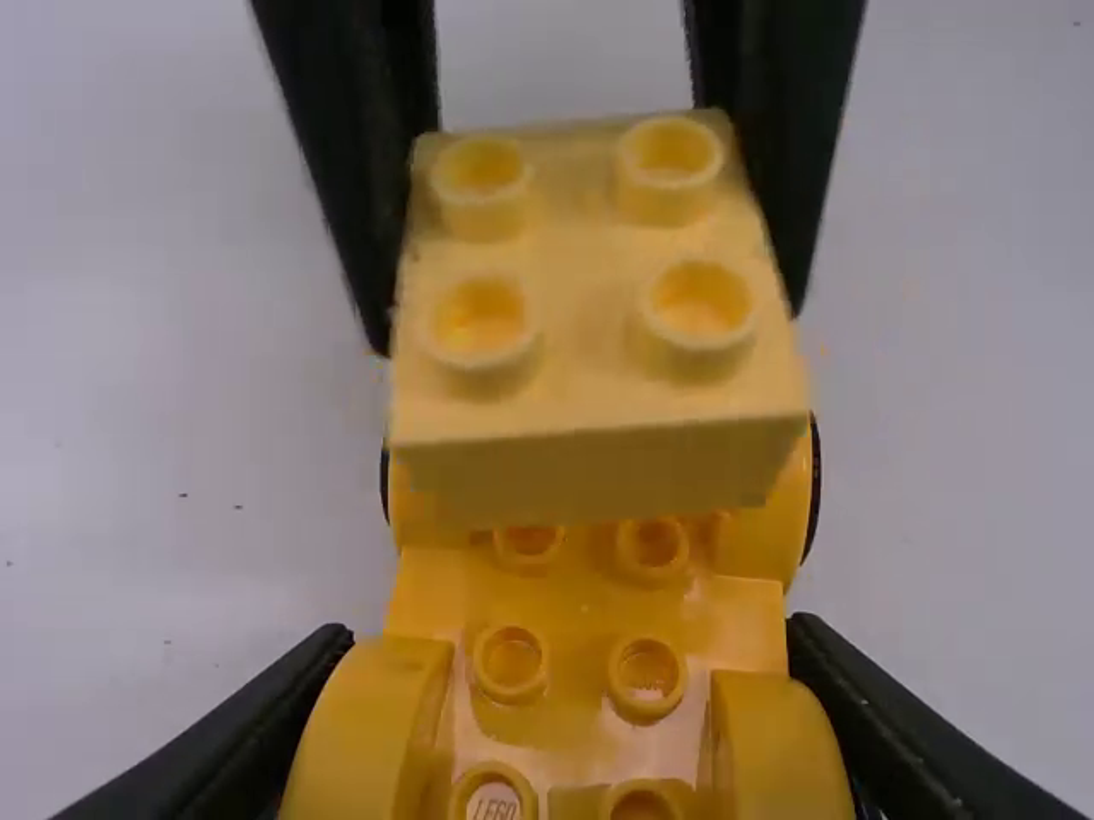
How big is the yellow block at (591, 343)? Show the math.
True size ≈ 3.8 cm
Edges: (573, 124), (607, 519)
Size in the image = sqrt((607 - 573)^2 + (519 - 124)^2) = 396 px
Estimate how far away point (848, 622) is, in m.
0.11
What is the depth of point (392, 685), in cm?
7.4
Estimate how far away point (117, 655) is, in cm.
10.5
